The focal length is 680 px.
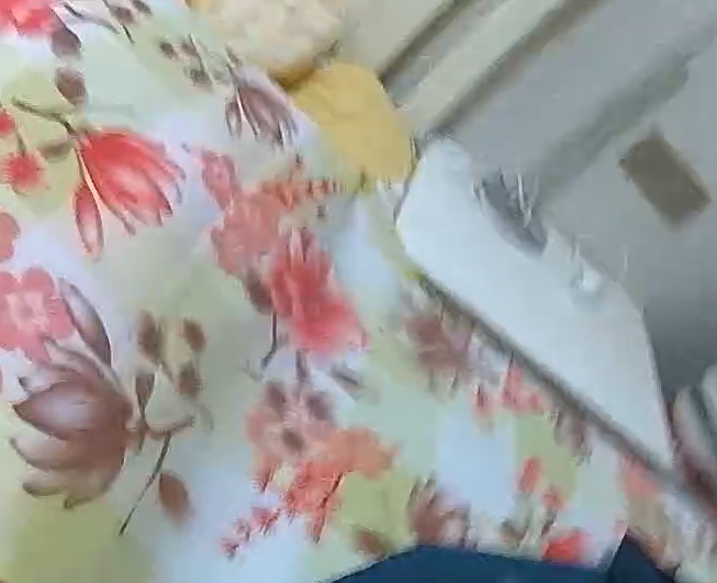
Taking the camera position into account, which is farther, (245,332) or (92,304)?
(245,332)

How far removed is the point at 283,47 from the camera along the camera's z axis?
2.650ft

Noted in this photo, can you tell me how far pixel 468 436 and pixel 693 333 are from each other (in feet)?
3.315

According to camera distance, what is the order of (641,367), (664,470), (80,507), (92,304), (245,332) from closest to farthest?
(80,507)
(92,304)
(245,332)
(664,470)
(641,367)

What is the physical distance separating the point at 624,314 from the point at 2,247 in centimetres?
107.7

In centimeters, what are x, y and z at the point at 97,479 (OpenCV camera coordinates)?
(-9.0, 5.7, 21.1)

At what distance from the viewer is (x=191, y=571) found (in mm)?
229

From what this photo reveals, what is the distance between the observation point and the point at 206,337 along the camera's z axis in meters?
0.288

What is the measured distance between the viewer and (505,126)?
109.5 centimetres

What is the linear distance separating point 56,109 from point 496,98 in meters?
0.917

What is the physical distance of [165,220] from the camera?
11.19 inches

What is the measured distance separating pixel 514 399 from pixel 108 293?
29.1 cm

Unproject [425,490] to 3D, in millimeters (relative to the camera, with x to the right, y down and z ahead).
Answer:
(33, 101, 335)

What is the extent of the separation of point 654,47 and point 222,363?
947 millimetres

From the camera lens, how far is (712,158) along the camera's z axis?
103.4cm

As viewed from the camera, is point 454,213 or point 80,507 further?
point 454,213

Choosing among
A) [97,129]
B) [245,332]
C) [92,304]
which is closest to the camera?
[92,304]

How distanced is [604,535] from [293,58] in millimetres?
668

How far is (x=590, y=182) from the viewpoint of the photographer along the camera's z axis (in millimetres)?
1115

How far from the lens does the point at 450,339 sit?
0.439 m

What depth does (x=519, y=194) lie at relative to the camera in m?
1.126

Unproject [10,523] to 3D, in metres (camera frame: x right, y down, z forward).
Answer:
(-0.107, 0.061, 0.176)
